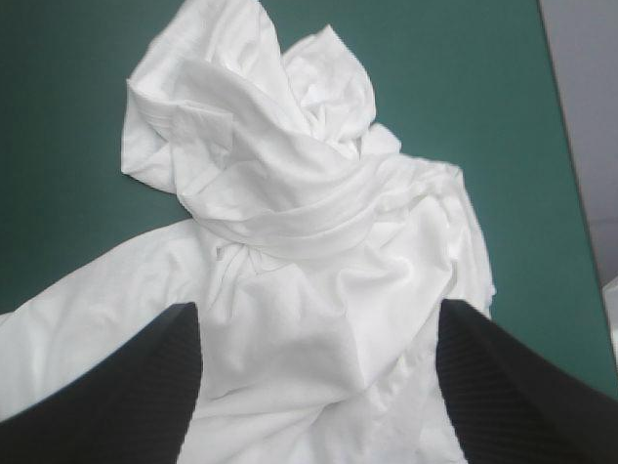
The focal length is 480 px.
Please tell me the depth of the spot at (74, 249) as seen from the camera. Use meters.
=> 0.289m
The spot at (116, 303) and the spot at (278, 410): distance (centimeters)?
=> 11.3cm
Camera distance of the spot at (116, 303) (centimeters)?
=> 28.8cm
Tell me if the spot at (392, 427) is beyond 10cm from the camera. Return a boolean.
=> True
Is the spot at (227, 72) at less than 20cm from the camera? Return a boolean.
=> False
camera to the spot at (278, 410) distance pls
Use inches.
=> 11.1in
